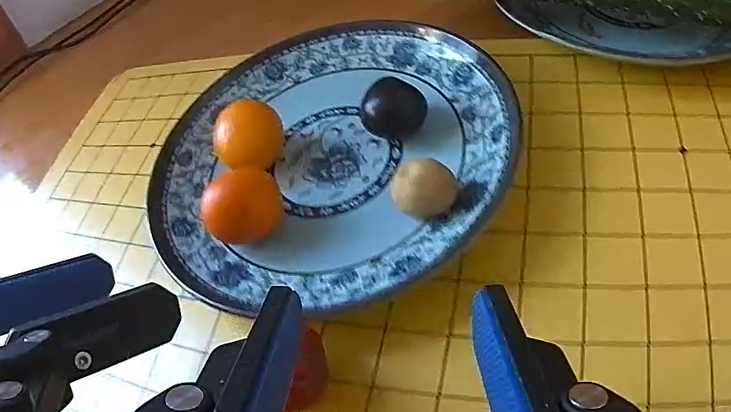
The yellow gridded board at pixel 678,230 lies, in relation to the round brown kiwi-like fruit at pixel 423,188, on the right side of it in the image.
In this picture, the yellow gridded board at pixel 678,230 is positioned, with respect to the small dark purple-black round fruit at pixel 390,105, to the right.
The small dark purple-black round fruit at pixel 390,105 is the target; the vertical direction the round brown kiwi-like fruit at pixel 423,188 needs to travel in the image is up.
The yellow gridded board at pixel 678,230, when compared with the blue patterned plate at pixel 345,245 in the photo, sits on the right.
